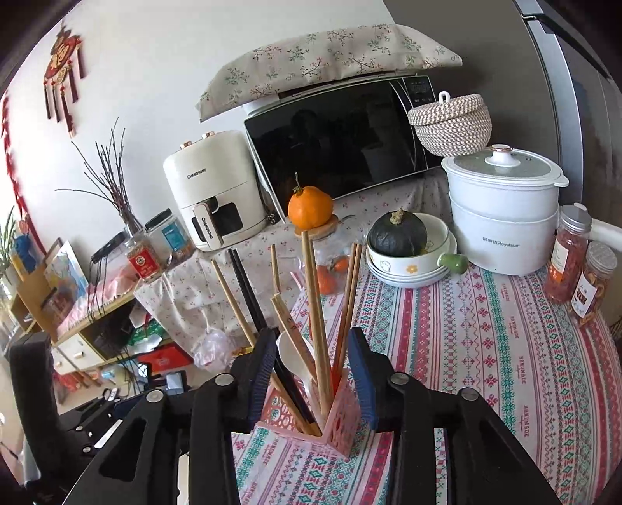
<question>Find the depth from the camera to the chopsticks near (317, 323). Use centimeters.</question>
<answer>17.2 centimeters</answer>
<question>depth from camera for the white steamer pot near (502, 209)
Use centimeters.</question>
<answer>25.2 centimeters</answer>
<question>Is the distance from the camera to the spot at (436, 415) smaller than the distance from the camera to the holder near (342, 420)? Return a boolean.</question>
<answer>True</answer>
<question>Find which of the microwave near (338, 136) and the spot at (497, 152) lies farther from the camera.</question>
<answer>The microwave near (338, 136)</answer>
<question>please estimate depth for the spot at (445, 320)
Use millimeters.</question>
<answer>312 millimeters</answer>
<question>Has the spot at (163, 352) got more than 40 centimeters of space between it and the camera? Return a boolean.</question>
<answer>True</answer>
